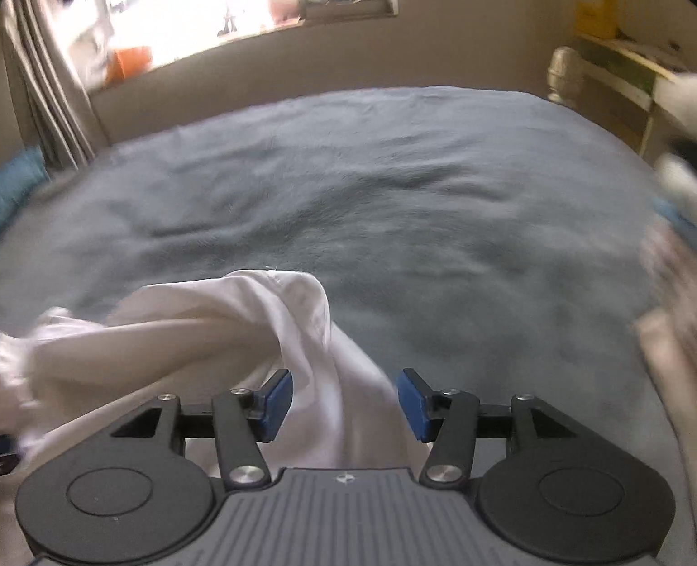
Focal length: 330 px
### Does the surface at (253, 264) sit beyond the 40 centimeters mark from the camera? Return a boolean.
false

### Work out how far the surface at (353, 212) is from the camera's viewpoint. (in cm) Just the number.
32.8

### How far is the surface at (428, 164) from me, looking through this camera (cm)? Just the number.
36.9

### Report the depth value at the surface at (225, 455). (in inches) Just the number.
2.4

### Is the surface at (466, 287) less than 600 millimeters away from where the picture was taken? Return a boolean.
true

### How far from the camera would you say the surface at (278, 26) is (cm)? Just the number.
101.7

